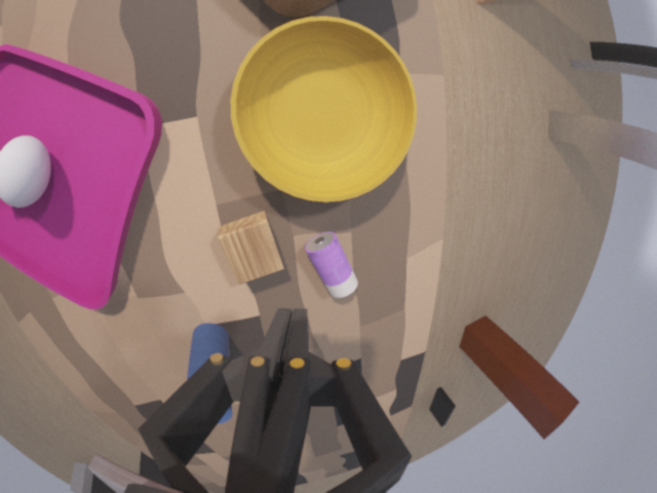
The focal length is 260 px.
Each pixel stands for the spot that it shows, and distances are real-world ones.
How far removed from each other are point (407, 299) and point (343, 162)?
0.557 feet

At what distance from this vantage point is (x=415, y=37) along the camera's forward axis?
0.534 ft

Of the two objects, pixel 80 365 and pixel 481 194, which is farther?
pixel 481 194

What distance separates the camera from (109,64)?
10.5 cm

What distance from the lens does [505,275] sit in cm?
144.9

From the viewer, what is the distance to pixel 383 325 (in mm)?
282

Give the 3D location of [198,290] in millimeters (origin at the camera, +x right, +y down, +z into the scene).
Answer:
(-109, 37, 198)

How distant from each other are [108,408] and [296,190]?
38.6 centimetres

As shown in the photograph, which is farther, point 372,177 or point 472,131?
point 472,131

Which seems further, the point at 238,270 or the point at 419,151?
the point at 419,151

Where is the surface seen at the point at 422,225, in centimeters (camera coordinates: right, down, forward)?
(9.1, -2.0, 24.1)

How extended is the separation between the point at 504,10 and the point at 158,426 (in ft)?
5.549

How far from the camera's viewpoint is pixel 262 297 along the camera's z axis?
0.220 m

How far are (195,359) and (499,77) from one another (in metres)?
1.446

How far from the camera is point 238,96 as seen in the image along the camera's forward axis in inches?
4.97

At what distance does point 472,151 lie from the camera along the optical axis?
38.48 inches

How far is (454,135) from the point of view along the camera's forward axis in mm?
918
